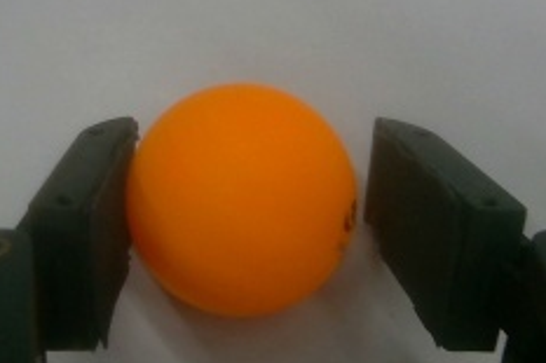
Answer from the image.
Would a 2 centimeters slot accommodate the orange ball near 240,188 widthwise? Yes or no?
no

